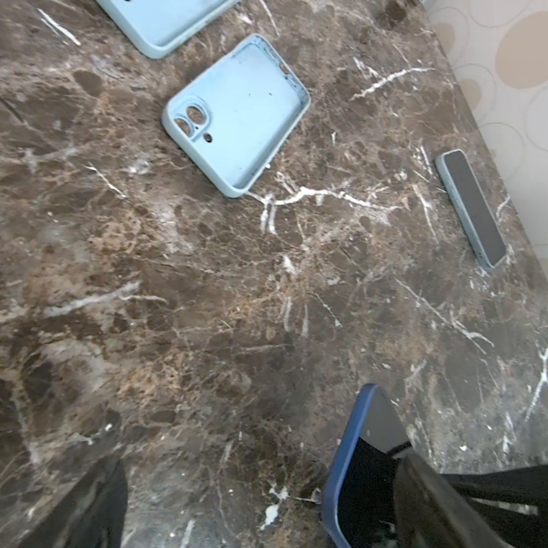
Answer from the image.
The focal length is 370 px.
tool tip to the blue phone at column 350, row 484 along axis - 4.3 cm
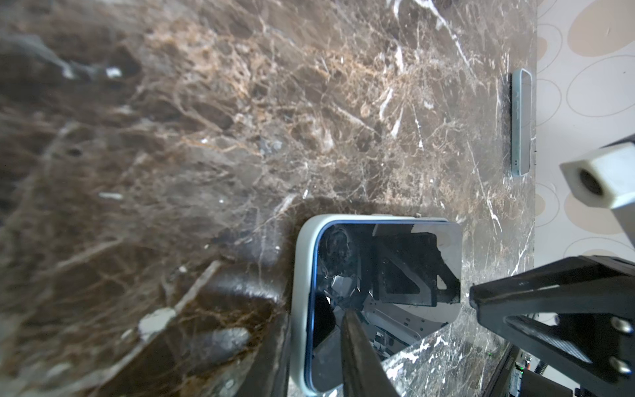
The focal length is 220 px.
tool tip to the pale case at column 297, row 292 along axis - 0.7 cm
